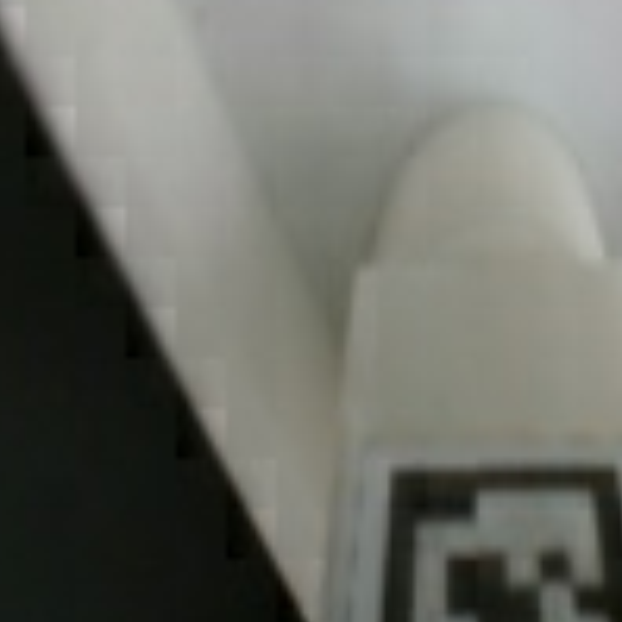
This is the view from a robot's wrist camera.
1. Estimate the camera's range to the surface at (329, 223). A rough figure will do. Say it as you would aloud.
Fourteen centimetres
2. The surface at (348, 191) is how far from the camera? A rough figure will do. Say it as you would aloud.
Fourteen centimetres
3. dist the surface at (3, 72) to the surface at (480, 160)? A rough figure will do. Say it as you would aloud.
Six centimetres
